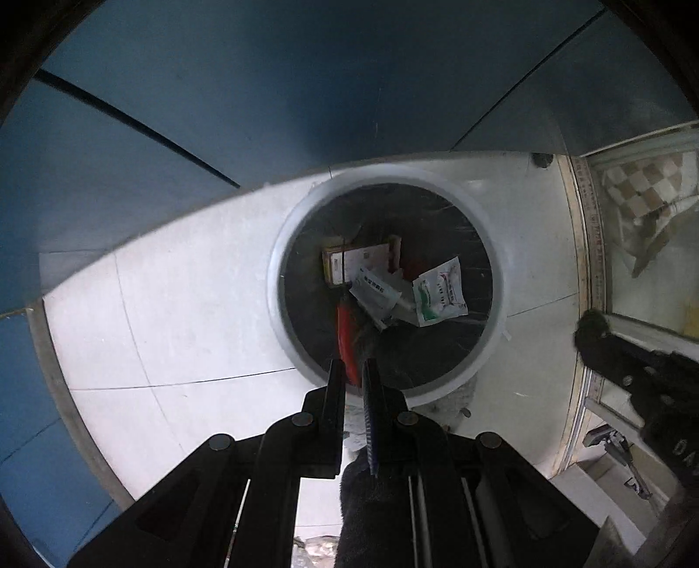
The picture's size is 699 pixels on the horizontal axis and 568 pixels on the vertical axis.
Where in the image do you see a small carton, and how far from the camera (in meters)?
(356, 260), 0.415 meters

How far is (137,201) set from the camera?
10.56 inches

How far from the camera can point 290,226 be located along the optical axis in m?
0.262

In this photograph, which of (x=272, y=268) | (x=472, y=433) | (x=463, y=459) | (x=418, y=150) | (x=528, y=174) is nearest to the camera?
(x=463, y=459)

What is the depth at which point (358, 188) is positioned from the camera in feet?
0.869

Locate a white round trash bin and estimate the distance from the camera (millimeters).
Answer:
[280,244], 264 millimeters

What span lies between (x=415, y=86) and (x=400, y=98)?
2.6 cm

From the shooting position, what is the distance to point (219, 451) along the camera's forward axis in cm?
6.3

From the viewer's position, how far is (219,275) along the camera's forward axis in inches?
20.57

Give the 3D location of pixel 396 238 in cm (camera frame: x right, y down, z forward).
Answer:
(6.9, -9.7, 42.3)

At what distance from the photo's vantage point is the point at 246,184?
38.8 cm

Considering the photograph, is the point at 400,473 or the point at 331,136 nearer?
the point at 400,473

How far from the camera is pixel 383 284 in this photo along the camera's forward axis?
40.6 cm

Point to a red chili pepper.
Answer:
[346,338]

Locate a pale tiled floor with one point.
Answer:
(183,306)

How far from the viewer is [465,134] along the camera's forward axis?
0.324 m

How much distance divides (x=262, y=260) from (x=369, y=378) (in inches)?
18.46

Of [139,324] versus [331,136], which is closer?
[331,136]

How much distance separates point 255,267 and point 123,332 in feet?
1.510

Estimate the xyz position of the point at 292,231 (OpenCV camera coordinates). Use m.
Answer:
(-0.061, -0.069, 0.263)

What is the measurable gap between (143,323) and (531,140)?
93.4 centimetres
